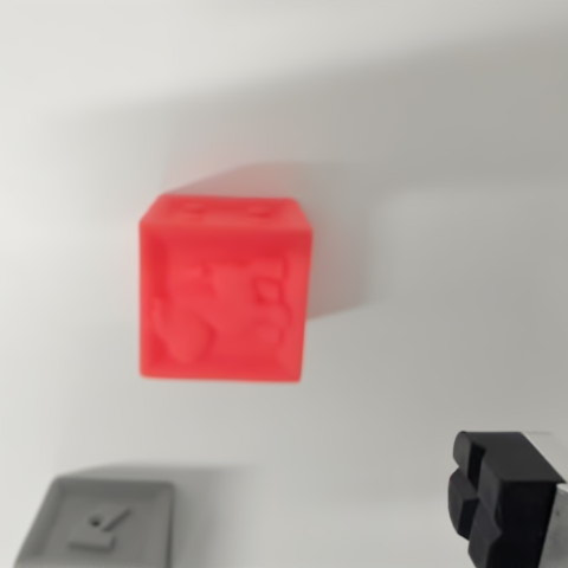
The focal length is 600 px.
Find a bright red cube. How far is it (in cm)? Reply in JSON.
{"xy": [224, 259], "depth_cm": 19.0}
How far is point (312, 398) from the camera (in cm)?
25.8
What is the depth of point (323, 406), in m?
0.259
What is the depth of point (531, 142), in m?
0.226
